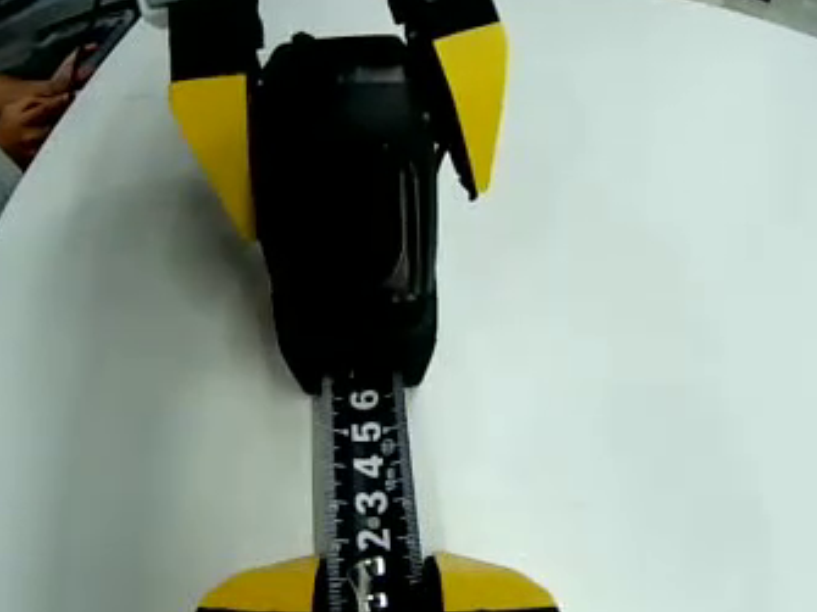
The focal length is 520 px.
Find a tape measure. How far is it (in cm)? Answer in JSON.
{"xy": [369, 496], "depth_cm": 12.5}
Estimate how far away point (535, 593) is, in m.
0.084
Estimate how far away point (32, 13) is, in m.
0.759
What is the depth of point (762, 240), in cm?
19.5
